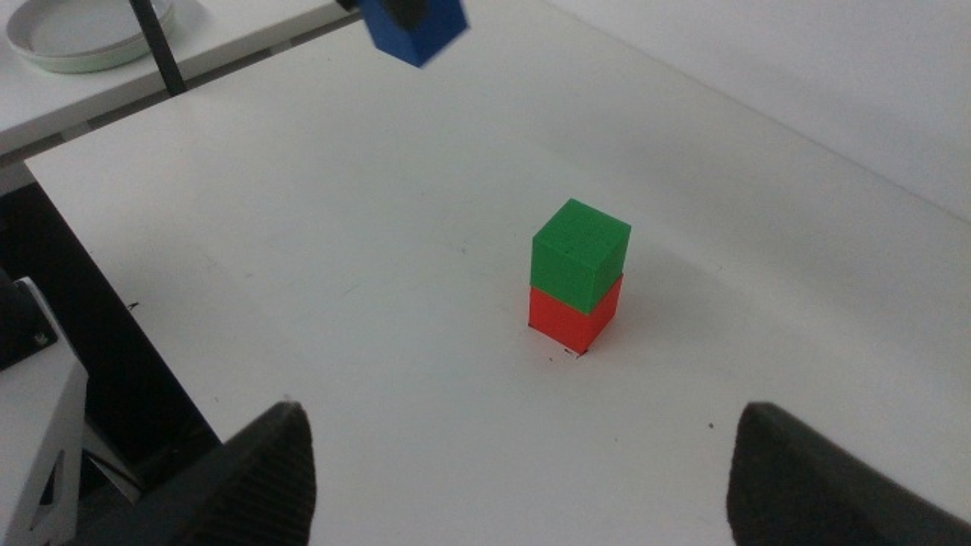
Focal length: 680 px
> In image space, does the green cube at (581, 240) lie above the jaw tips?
Yes.
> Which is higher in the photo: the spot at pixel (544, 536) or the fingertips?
In the photo, the fingertips appear higher than the spot at pixel (544, 536).
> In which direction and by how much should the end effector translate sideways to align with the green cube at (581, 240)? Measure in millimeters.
From here, 59 millimeters to the right.
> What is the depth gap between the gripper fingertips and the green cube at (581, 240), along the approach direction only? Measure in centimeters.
34.2 centimeters in the pointing direction.
